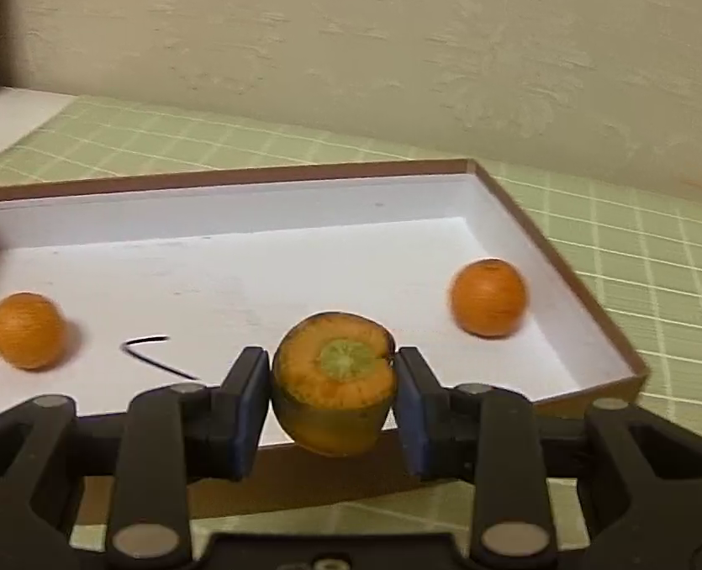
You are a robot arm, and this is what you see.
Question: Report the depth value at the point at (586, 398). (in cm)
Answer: 24.1 cm.

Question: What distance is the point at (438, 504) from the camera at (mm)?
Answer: 248 mm.

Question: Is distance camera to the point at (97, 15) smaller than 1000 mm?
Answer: Yes.

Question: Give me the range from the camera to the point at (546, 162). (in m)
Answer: 0.521 m.

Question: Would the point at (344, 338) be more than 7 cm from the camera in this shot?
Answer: Yes.

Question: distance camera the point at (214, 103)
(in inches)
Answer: 22.5 in.

